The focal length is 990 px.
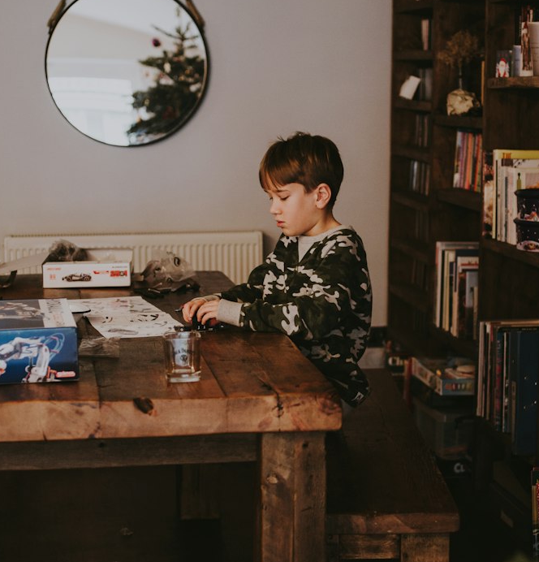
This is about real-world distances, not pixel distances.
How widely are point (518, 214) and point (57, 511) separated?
1.66 m

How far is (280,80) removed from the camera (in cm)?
446

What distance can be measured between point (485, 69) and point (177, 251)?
67.4 inches

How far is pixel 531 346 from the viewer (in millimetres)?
2916

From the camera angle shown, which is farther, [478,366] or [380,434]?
[478,366]

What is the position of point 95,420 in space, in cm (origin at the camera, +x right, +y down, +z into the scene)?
(-27, 22, 154)

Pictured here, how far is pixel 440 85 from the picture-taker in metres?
3.77

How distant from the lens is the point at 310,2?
4.42 m

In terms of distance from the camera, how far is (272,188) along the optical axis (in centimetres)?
234

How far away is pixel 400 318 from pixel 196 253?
1.01 meters

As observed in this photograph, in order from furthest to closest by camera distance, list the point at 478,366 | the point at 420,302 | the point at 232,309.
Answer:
the point at 420,302
the point at 478,366
the point at 232,309

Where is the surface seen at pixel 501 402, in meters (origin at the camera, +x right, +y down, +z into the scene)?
(0.71, 0.37, 3.00)

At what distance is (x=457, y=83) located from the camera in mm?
3771

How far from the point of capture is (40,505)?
10.2 feet

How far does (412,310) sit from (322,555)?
298 centimetres

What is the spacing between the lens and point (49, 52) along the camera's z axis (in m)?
4.24

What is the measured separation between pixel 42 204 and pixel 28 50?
2.15 ft

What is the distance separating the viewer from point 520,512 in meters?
2.79

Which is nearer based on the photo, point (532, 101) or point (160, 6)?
point (532, 101)

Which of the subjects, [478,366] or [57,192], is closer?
[478,366]

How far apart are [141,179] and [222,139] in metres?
0.40

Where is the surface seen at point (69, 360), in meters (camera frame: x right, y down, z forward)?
(-0.33, 0.13, 1.64)

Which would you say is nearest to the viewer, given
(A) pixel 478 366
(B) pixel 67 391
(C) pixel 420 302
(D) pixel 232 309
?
(B) pixel 67 391
